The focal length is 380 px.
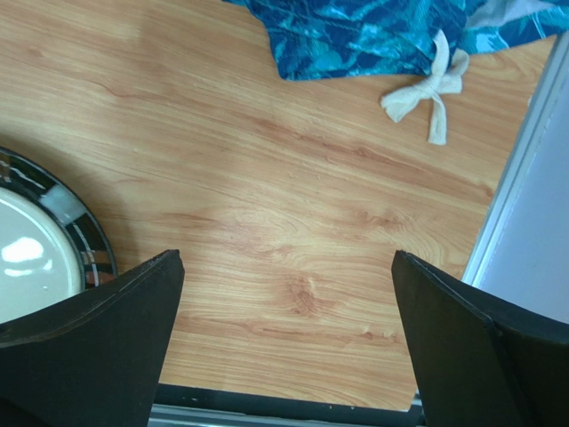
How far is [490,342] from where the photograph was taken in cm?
7.6

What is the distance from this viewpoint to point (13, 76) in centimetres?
27.5

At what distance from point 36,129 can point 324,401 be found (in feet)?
1.20

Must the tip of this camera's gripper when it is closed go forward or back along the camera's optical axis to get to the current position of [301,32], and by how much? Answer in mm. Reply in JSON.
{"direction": "forward", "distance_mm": 128}

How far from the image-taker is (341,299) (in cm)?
37.1

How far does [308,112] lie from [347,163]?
56 mm

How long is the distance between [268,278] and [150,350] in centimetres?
23.9

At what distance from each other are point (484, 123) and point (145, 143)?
0.978 ft

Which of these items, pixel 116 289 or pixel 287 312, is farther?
pixel 287 312

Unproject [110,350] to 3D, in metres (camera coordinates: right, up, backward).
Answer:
(-0.041, -0.032, -0.090)

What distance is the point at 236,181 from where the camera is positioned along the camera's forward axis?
1.060 ft

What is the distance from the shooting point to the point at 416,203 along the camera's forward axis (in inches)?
14.07

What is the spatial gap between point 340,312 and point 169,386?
18.0 centimetres

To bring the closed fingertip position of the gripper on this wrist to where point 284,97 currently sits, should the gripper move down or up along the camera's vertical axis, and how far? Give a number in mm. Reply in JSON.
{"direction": "up", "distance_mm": 111}

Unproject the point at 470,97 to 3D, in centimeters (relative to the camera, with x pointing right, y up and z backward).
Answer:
(16.7, 10.4, -33.9)

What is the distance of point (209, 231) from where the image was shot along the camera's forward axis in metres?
0.33

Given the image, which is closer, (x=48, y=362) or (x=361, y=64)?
(x=48, y=362)

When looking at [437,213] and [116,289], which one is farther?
[437,213]

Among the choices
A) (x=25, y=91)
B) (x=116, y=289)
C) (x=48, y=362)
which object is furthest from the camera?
(x=25, y=91)

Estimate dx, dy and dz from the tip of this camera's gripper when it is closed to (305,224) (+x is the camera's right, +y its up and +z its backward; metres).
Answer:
(0.017, 0.007, -0.195)

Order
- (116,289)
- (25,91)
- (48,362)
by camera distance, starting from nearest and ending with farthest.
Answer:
(48,362) < (116,289) < (25,91)

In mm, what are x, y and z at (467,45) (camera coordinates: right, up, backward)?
(153, 140, -316)

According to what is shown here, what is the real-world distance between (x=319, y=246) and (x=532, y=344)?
29.0 cm

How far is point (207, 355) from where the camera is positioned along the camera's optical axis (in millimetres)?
363

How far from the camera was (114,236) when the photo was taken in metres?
0.32

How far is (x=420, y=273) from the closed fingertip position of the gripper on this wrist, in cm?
5.2

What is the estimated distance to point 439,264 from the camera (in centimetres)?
38.0
